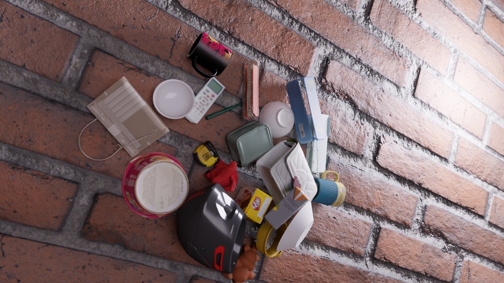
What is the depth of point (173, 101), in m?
0.96
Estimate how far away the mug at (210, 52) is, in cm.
100.6
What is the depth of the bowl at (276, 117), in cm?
112.9
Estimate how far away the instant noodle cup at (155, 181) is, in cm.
94.3
